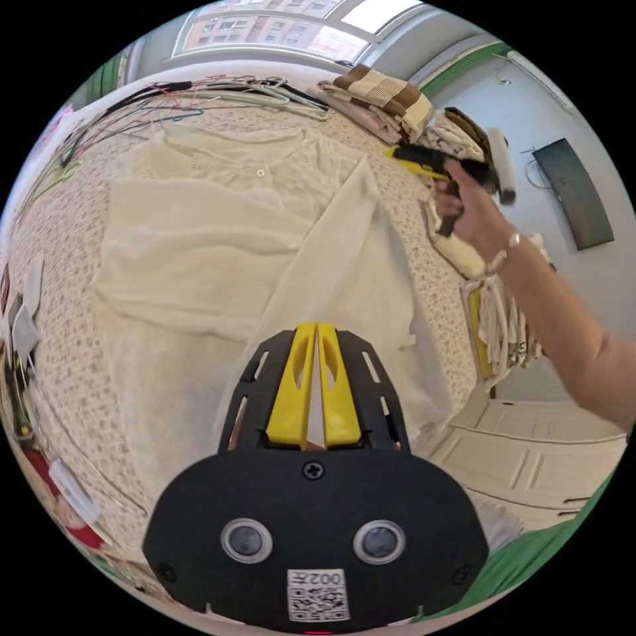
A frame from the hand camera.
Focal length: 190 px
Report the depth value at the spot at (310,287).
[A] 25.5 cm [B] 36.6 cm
[A] 25.5 cm
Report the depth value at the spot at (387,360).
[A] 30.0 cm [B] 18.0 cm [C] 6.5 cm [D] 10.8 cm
[A] 30.0 cm
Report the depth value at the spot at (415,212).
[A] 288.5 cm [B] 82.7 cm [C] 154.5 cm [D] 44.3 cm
[D] 44.3 cm
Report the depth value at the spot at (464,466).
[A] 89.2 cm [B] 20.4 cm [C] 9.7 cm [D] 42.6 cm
[A] 89.2 cm
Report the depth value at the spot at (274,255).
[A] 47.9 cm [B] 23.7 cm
[B] 23.7 cm
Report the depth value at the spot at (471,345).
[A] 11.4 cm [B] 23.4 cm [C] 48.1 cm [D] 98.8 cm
[C] 48.1 cm
